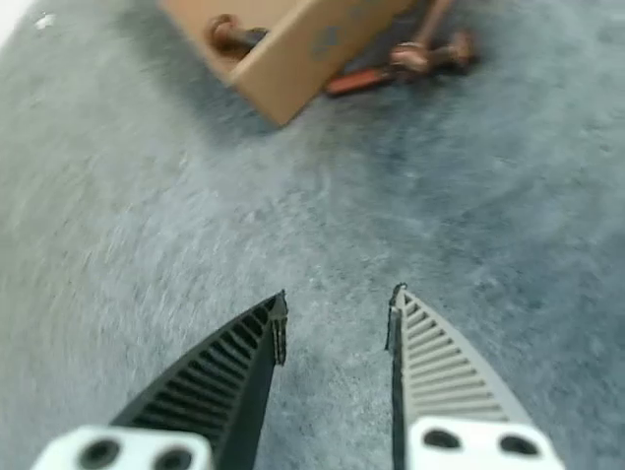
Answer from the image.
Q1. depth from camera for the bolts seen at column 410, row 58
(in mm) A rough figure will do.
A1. 204

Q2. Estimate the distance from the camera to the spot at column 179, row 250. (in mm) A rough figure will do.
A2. 258

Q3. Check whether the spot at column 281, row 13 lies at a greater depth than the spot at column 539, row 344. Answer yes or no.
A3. Yes

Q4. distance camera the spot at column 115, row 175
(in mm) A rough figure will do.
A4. 292

